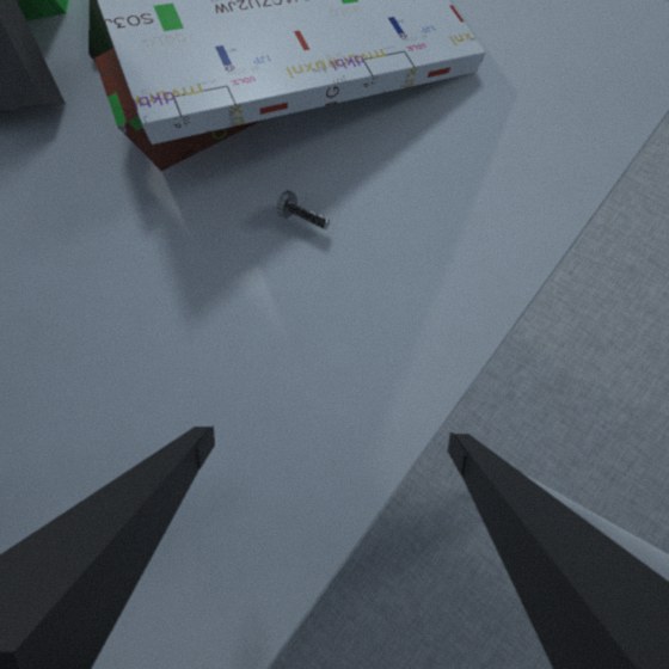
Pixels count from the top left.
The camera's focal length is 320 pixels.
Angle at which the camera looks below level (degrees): 77 deg
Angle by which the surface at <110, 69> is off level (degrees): 0 deg
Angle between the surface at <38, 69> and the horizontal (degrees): 90 deg
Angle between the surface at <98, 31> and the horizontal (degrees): 0 deg
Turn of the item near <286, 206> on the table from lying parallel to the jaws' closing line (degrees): 30 deg
